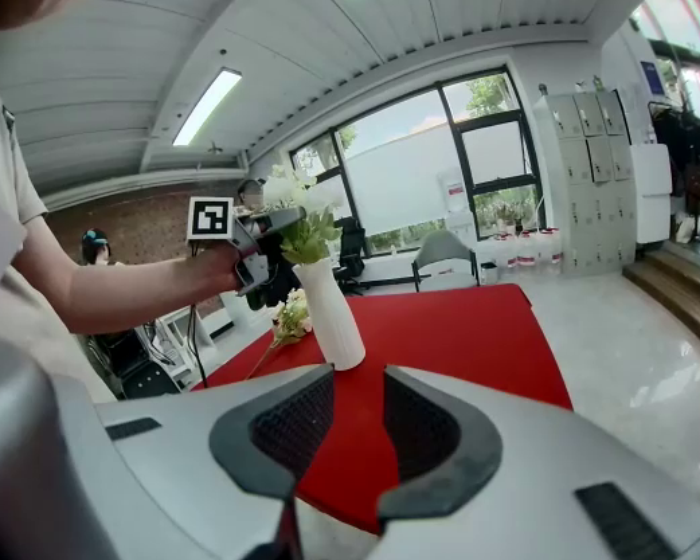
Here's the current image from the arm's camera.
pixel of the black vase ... Not found.
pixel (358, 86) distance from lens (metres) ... 2.0
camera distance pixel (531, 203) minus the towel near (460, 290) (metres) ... Can't see any towel.
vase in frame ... Yes.
